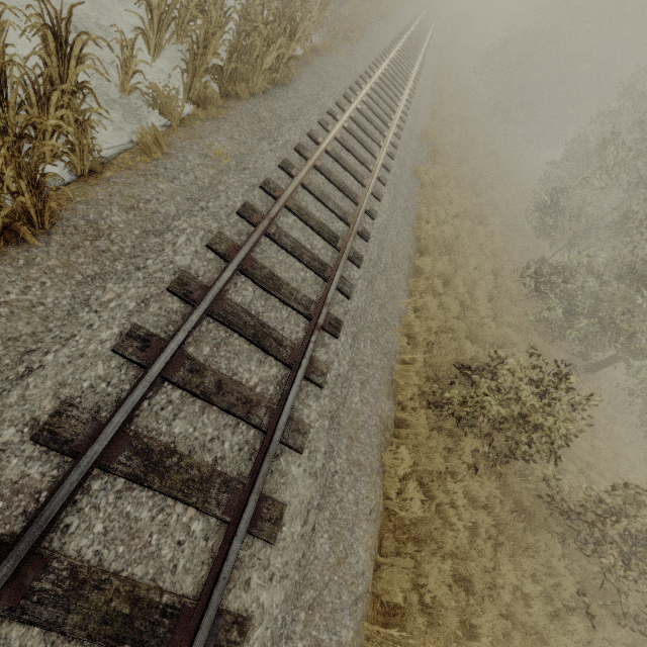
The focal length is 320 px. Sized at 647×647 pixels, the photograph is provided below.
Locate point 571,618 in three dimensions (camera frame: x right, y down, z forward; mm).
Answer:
(4627, 5494, 6031)

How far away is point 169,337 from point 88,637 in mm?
2597

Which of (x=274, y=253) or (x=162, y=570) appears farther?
(x=274, y=253)

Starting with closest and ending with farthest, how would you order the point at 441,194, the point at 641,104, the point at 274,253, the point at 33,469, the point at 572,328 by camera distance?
the point at 33,469, the point at 274,253, the point at 572,328, the point at 441,194, the point at 641,104

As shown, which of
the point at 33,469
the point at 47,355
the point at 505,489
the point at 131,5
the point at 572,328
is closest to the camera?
the point at 33,469

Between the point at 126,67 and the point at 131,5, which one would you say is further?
the point at 131,5

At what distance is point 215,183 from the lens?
18.4ft

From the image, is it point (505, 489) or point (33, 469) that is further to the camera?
point (505, 489)

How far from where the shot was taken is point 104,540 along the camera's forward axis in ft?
9.00

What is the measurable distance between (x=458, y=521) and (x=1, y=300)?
7.06 metres

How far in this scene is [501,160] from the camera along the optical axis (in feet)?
83.4

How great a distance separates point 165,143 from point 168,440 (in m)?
5.12

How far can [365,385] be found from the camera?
5.56m

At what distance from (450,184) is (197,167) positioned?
1264cm

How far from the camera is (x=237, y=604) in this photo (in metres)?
3.08

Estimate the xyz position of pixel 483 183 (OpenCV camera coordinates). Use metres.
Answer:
(8.51, -7.44, 17.19)

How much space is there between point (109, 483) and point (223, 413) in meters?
1.22

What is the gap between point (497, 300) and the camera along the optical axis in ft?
37.2

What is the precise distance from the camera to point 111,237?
4.10m

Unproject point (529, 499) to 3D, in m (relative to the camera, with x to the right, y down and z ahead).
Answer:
(4.37, 3.74, 6.87)

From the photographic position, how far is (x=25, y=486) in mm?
2613

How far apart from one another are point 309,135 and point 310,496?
308 inches

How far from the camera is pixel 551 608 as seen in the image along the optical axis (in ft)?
21.1
